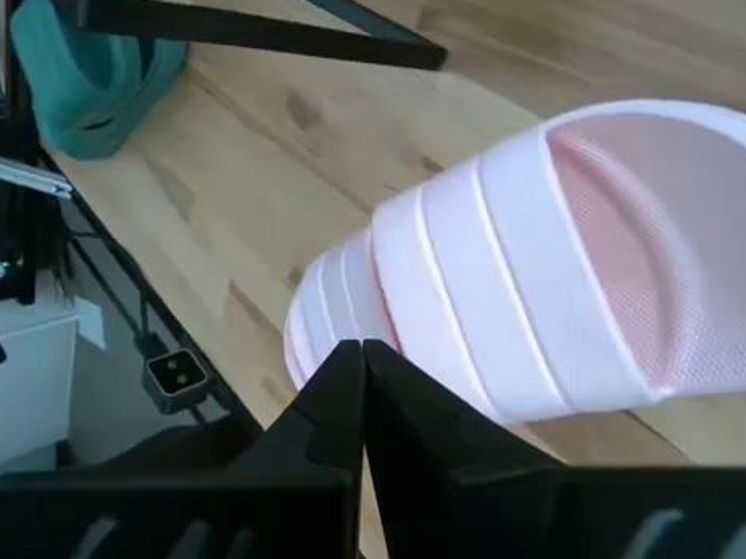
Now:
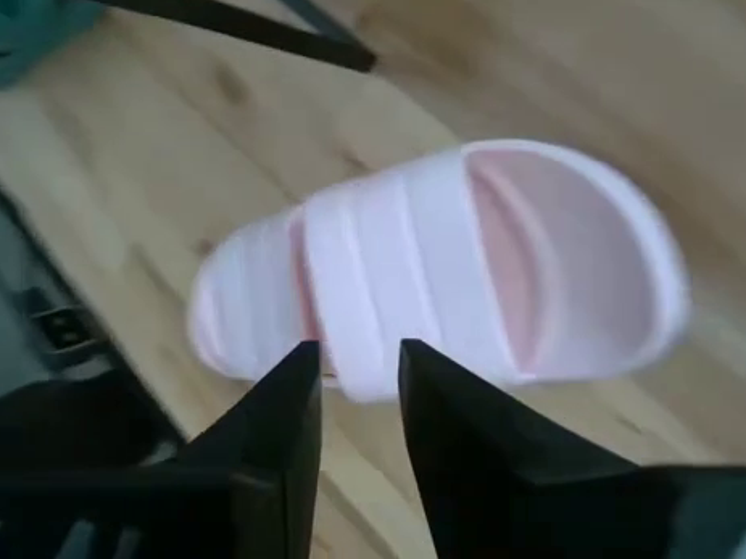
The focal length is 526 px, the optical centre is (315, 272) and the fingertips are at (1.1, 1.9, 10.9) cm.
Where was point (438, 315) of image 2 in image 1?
[532, 324]
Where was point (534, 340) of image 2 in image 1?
[668, 347]
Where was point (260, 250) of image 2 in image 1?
[339, 269]
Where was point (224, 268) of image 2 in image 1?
[308, 290]
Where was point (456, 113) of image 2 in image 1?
[541, 94]
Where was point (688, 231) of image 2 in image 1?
out of view
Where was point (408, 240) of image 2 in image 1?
[488, 237]
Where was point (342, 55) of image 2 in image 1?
[409, 57]
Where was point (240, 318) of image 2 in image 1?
[328, 341]
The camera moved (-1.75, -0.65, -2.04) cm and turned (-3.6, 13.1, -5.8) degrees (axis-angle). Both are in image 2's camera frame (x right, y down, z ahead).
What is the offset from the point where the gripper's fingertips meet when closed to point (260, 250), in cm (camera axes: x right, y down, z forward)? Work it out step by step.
Same point in image 1: (339, 269)
Lens distortion: small
With the camera's turn undone = (339, 269) rotated by (3.6, -13.1, 5.8) degrees = (220, 232)
Parallax in x = 220 - 260 = -40 px
Pixels from centre = 220 - 315 = -95 px
Depth = (focal length * move right - pixels from centre * move ahead) / parallax = (526 * (-1.75) - (-95) * (-2.04)) / (-40) = (-920.5 - 193.8) / (-40) = -1114.3 / (-40) = 27.9 cm
Right of the camera = (x - centre x) * depth / focal length = (260 - 315) * 27.9 / 526 = -2.9 cm
Down from the camera = (y - centre y) * depth / focal length = (250 - 272) * 27.9 / 526 = -1.2 cm
Offset = (right, down, depth) - fingertips = (-2.9, -1.2, 27.9) - (1.1, 1.9, 10.9) = (-4.0, -3.1, 17.0) cm
Would the fingertips close on that exact spot? no
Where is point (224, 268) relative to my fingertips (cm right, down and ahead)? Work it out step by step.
Same point in image 1: (308, 290)
Lens distortion: small
With the camera's turn undone = (308, 290) rotated by (3.6, -13.1, 5.8) degrees = (185, 250)
Parallax in x = 185 - 224 = -39 px
Pixels from centre = 185 - 315 = -130 px
Depth = (focal length * move right - pixels from centre * move ahead) / parallax = (526 * (-1.75) - (-130) * (-2.04)) / (-39) = (-920.5 - 265.2) / (-39) = -1185.7 / (-39) = 30.4 cm
Right of the camera = (x - centre x) * depth / focal length = (224 - 315) * 30.4 / 526 = -5.3 cm
Down from the camera = (y - centre y) * depth / focal length = (268 - 272) * 30.4 / 526 = -0.2 cm
Offset = (right, down, depth) - fingertips = (-5.3, -0.2, 30.4) - (1.1, 1.9, 10.9) = (-6.4, -2.1, 19.5) cm
Would the fingertips close on that exact spot? no
